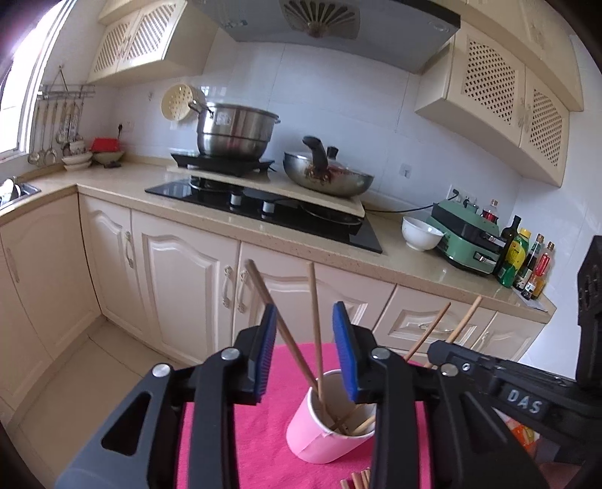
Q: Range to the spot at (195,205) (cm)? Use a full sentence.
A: The camera is separated from the spot at (195,205) by 60.2 centimeters.
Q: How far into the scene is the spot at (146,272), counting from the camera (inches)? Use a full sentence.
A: The spot at (146,272) is at a depth of 26.2 inches.
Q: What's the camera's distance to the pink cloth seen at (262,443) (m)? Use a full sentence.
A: From the viewpoint of this photo, the pink cloth seen at (262,443) is 0.199 meters away.
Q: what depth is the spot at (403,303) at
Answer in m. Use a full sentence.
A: In camera coordinates, the spot at (403,303) has a depth of 0.563 meters.
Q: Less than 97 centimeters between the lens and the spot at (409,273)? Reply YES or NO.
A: YES.
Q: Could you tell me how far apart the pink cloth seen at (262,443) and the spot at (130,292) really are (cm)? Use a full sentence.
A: A straight line from the pink cloth seen at (262,443) to the spot at (130,292) would be 84.4 centimeters long.
